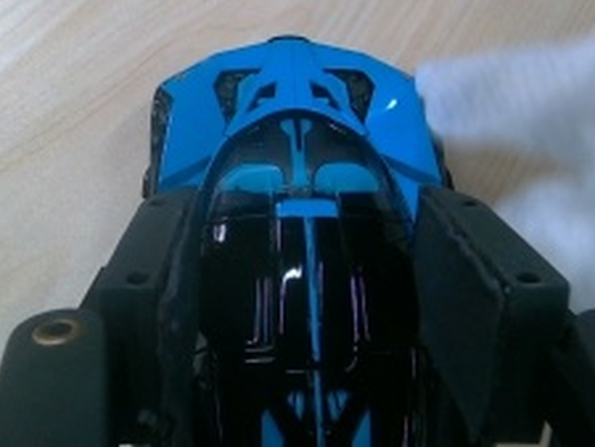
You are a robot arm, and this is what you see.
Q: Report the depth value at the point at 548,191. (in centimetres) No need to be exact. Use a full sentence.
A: The point at 548,191 lies at roughly 15 centimetres from the camera.
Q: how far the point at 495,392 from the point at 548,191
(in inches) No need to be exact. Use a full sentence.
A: The distance from the point at 495,392 to the point at 548,191 is 4 inches.
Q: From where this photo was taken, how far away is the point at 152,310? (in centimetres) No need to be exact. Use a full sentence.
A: The range from the camera to the point at 152,310 is 7 centimetres.
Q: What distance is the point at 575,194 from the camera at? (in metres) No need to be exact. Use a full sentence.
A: Along the camera's viewing axis, the point at 575,194 is 0.15 metres out.
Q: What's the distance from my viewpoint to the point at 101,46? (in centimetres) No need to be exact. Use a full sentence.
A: The point at 101,46 lies at roughly 16 centimetres from the camera.
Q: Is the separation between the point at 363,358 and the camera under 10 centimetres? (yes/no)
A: Yes.
